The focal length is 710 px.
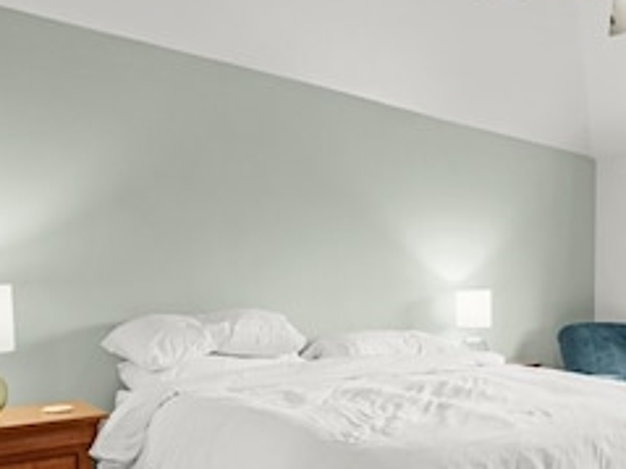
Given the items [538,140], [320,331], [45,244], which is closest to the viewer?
[45,244]

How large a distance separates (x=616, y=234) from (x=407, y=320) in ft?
7.23

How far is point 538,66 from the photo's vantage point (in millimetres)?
4793

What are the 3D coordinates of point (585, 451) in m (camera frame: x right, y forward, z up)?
(0.94, 2.25, -0.75)

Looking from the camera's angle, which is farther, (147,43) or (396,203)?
(396,203)

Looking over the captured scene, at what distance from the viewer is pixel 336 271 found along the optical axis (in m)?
4.39

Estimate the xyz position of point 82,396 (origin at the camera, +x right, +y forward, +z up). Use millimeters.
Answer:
(-1036, 3645, -789)

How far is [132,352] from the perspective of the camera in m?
3.47

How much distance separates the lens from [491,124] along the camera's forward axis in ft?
16.7

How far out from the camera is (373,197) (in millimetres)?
4586

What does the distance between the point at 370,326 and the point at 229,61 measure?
1714 mm

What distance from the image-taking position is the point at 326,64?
4.33 meters

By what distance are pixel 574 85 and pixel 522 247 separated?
1260 mm

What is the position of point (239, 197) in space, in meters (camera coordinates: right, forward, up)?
(-0.35, 4.13, 0.18)

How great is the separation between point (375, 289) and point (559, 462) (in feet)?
7.96

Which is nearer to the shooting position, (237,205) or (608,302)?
(237,205)

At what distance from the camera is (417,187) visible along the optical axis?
478 centimetres

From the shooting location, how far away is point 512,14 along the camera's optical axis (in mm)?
4398

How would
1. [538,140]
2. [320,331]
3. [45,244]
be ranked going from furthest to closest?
[538,140] > [320,331] > [45,244]

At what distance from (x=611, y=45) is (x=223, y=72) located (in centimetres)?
252

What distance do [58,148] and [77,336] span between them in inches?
34.2

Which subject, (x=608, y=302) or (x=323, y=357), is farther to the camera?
(x=608, y=302)

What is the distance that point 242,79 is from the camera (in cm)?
419
